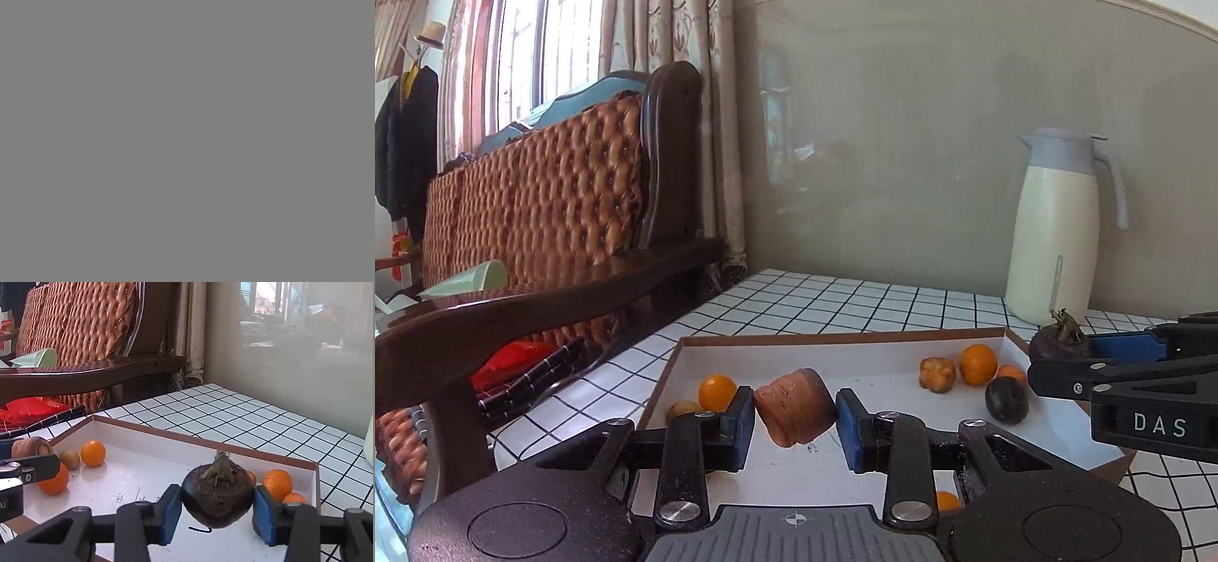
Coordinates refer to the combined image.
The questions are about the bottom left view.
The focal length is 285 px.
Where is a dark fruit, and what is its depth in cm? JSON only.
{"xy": [216, 499], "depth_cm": 13.3}
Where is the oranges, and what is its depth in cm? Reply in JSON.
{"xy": [94, 454], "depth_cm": 35.1}
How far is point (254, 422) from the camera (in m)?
0.54
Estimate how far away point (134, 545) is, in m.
0.07
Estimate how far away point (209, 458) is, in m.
0.37
